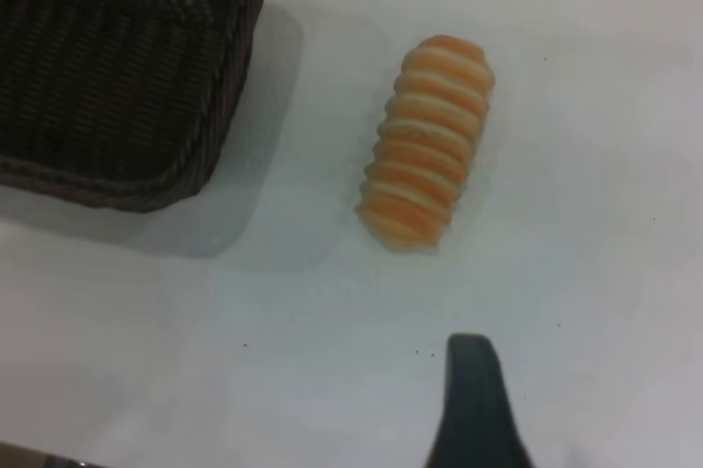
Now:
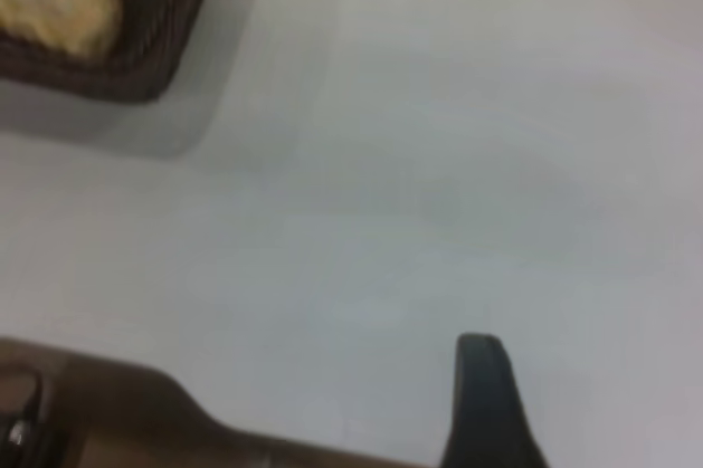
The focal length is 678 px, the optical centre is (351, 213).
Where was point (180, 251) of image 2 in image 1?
[220, 361]
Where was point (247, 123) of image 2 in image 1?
[289, 218]
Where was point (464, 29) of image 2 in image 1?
[521, 110]
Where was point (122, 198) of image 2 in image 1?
[162, 301]
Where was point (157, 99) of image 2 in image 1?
[197, 194]
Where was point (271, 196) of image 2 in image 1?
[313, 299]
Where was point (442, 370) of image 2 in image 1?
out of view
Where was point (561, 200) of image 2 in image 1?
[631, 307]
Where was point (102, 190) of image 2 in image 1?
[142, 293]
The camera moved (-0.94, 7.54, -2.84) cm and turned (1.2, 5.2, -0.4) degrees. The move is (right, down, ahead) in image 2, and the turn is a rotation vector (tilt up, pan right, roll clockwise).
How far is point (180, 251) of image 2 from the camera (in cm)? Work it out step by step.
Match in image 1: (220, 361)
Lens distortion: small
Without the rotation = (220, 361) rotated by (-1.2, -5.2, 0.4) degrees = (153, 378)
Parallax in y = 378 − 251 = 127 px
Pixels from centre = 378 − 213 = 165 px
Depth = (focal length × move down − pixels from centre × move ahead) / parallax = (678 × 7.54 − 165 × (-2.84)) / 127 = (5112.12 − (-468.6)) / 127 = 5580.72 / 127 = 43.9 cm
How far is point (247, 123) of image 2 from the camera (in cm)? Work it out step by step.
Match in image 1: (289, 218)
Lens distortion: small
Without the rotation = (289, 218) rotated by (-1.2, -5.2, 0.4) degrees = (226, 232)
Parallax in y = 232 − 123 = 109 px
Pixels from centre = 232 − 213 = 19 px
Depth = (focal length × move down − pixels from centre × move ahead) / parallax = (678 × 7.54 − 19 × (-2.84)) / 109 = (5112.12 − (-53.96)) / 109 = 5166.08 / 109 = 47.4 cm
